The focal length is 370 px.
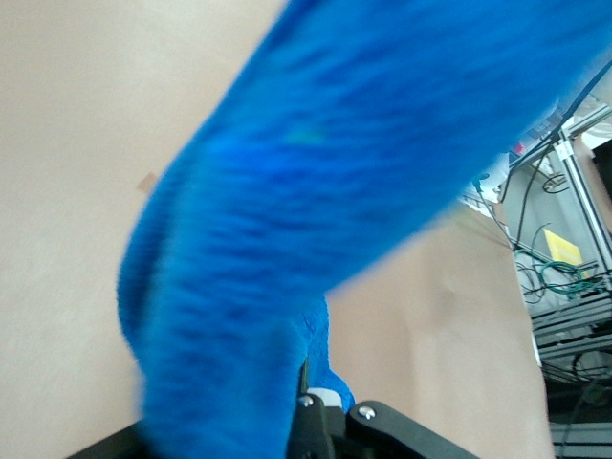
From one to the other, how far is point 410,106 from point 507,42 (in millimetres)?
26

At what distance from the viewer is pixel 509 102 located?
0.299 feet

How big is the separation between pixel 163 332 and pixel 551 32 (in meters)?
0.120

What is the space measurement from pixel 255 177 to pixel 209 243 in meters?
0.023

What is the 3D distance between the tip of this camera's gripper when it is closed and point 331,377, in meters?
0.033

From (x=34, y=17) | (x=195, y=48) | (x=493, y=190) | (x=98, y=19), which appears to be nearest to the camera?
(x=34, y=17)

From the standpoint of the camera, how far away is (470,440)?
0.536 metres

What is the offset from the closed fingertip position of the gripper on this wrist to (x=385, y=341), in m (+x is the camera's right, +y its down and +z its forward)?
(0.121, 0.094, 0.371)

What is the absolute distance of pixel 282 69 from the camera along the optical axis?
10.1 centimetres

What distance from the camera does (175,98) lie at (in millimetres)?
534

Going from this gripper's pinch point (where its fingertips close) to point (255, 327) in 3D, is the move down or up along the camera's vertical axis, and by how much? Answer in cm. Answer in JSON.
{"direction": "up", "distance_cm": 3.6}

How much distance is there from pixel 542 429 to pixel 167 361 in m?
0.749

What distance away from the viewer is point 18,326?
0.324 metres

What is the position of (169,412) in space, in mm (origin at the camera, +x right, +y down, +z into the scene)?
(-37, 47, 97)

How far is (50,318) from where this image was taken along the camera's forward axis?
0.339 m

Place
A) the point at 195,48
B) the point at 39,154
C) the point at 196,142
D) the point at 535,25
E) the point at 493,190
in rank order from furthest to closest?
1. the point at 493,190
2. the point at 195,48
3. the point at 39,154
4. the point at 196,142
5. the point at 535,25

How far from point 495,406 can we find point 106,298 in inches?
23.30

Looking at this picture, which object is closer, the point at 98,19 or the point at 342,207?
the point at 342,207

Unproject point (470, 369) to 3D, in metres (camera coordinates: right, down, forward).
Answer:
(0.264, 0.222, 0.601)

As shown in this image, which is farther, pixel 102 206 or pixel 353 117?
pixel 102 206

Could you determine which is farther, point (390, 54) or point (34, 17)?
point (34, 17)

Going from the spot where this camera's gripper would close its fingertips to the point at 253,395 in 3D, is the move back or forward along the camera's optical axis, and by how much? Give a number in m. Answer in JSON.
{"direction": "back", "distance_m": 0.055}

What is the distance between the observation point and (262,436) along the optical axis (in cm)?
10.9

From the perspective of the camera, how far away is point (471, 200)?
0.864 metres

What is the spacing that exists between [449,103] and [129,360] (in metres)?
0.371

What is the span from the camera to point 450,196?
10.4 cm

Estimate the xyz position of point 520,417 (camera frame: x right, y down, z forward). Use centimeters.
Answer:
(35.4, 30.7, 61.3)
